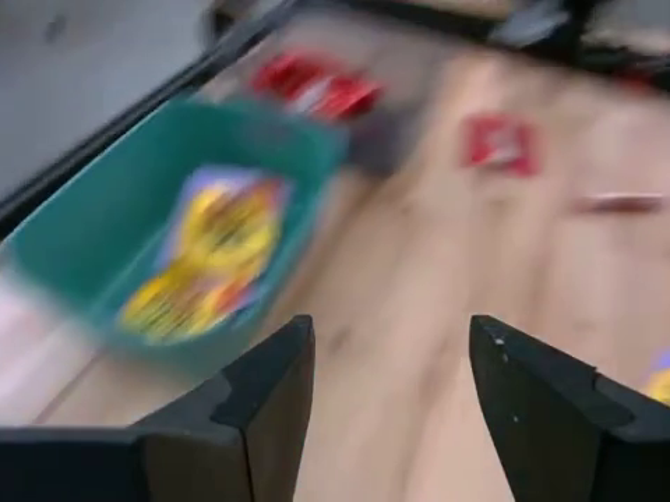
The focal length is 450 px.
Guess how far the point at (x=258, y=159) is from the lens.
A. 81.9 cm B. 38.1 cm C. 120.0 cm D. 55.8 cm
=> B
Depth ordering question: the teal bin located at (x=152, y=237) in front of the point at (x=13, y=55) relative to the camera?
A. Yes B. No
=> A
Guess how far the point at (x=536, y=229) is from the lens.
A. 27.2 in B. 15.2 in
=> B
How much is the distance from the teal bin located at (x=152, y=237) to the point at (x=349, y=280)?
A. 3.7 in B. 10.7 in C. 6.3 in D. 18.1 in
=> C
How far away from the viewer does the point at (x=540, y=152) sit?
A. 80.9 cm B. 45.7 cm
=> B
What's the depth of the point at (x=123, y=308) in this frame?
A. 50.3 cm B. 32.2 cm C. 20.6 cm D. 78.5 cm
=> B
